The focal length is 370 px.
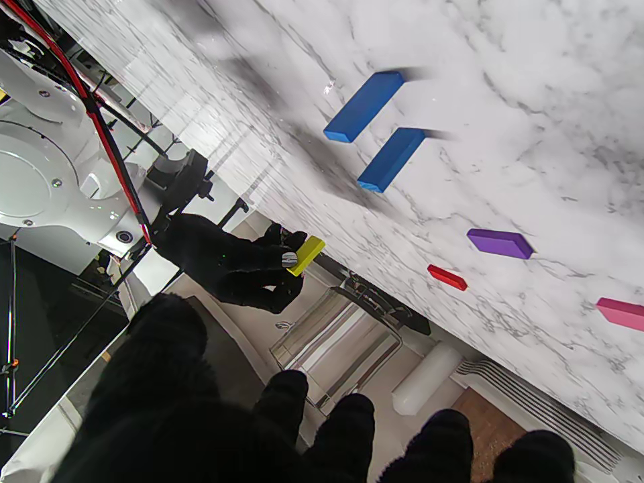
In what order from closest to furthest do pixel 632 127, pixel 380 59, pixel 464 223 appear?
pixel 632 127
pixel 380 59
pixel 464 223

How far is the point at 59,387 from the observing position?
10.572 ft

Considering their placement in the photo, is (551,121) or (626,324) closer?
(551,121)

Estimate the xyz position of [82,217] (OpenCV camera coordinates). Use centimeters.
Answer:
(-18.8, -1.9, 28.5)

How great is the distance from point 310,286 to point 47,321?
394.6 cm

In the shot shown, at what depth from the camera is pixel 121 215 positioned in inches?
11.83

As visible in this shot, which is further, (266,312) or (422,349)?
(266,312)

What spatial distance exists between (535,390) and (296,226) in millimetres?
561

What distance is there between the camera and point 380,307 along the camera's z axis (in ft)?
2.820

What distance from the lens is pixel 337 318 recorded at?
895mm

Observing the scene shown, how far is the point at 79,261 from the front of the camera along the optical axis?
4.512m

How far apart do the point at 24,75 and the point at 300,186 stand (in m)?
0.320

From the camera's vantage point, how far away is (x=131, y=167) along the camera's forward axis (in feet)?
1.056

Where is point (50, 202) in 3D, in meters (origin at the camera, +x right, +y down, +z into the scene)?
(-0.199, -0.028, 0.265)

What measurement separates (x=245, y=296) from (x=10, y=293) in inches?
176.52

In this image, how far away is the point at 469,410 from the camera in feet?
2.088

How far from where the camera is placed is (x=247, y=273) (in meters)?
0.357

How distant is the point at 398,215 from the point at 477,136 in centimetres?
17.2

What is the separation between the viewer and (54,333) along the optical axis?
3.646m

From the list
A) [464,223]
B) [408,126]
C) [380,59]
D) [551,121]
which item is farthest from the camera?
[464,223]

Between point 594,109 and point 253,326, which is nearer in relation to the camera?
point 594,109

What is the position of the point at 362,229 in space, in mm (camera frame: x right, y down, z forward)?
(54, -16, 492)

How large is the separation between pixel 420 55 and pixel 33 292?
16.049 feet
